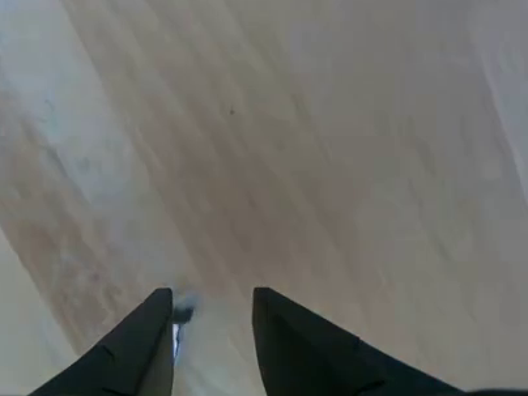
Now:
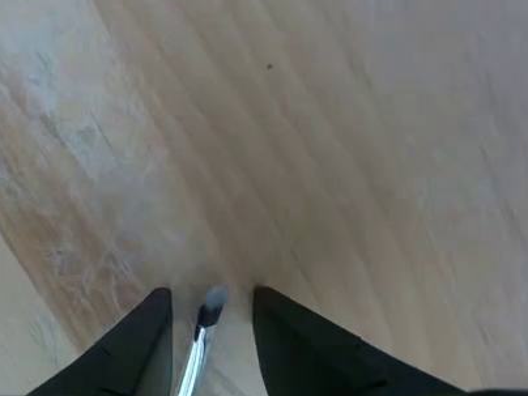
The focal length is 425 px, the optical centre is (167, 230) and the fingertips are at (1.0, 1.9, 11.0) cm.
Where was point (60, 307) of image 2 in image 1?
[58, 308]
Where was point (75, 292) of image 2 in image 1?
[70, 294]
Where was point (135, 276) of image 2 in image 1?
[120, 280]
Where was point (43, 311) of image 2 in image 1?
[44, 311]
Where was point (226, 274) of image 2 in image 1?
[195, 279]
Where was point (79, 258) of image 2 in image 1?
[74, 265]
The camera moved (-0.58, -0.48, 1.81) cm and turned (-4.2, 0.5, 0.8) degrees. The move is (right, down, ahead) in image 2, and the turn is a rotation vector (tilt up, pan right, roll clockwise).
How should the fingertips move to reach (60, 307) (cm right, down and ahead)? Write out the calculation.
Same point in image 1: (58, 308)
Lens distortion: small
With the camera's turn undone = (58, 308) rotated by (4.2, -0.5, -0.8) degrees = (56, 278)
Parallax in y = 278 − 307 = -29 px
Pixels from centre = 278 − 230 = 48 px
Depth = (focal length × move down − pixels from centre × move ahead) ÷ parallax = (425 × (-0.48) − 48 × 1.81) ÷ (-29) = (-204 − 86.88) ÷ (-29) = -290.88 ÷ (-29) = 10.0 cm
Right of the camera = (x − centre x) × depth ÷ focal length = (60 − 167) × 10.0 ÷ 425 = -2.5 cm
Down from the camera = (y − centre y) × depth ÷ focal length = (307 − 230) × 10.0 ÷ 425 = 1.8 cm
Offset = (right, down, depth) − fingertips = (-2.5, 1.8, 10.0) − (1.0, 1.9, 11.0) = (-3.5, -0.1, -1.0) cm
Would the fingertips close on that exact spot? maybe
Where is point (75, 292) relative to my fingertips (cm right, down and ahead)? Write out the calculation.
Same point in image 1: (70, 294)
Lens distortion: small
With the camera's turn undone = (70, 294) rotated by (4.2, -0.5, -0.8) degrees = (68, 264)
Parallax in y = 264 − 292 = -28 px
Pixels from centre = 264 − 230 = 34 px
Depth = (focal length × move down − pixels from centre × move ahead) ÷ parallax = (425 × (-0.48) − 34 × 1.81) ÷ (-28) = (-204 − 61.54) ÷ (-28) = -265.54 ÷ (-28) = 9.5 cm
Right of the camera = (x − centre x) × depth ÷ focal length = (75 − 167) × 9.5 ÷ 425 = -2.1 cm
Down from the camera = (y − centre y) × depth ÷ focal length = (292 − 230) × 9.5 ÷ 425 = 1.4 cm
Offset = (right, down, depth) − fingertips = (-2.1, 1.4, 9.5) − (1.0, 1.9, 11.0) = (-3.1, -0.5, -1.5) cm
Would the fingertips close on that exact spot? maybe
